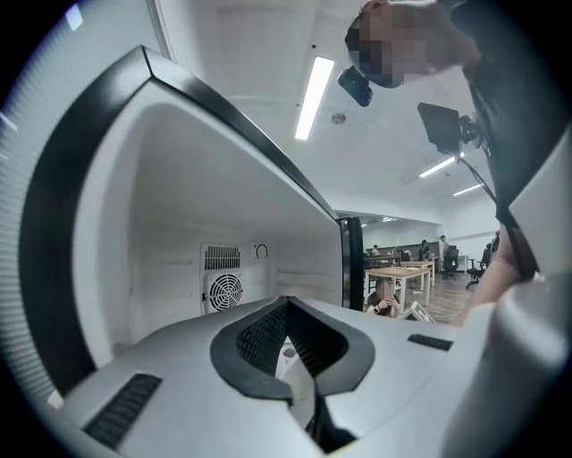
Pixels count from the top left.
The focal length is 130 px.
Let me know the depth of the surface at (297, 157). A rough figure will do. 2.9 meters
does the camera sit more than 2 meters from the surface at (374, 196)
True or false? true
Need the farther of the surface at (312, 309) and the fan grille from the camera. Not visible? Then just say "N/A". the fan grille
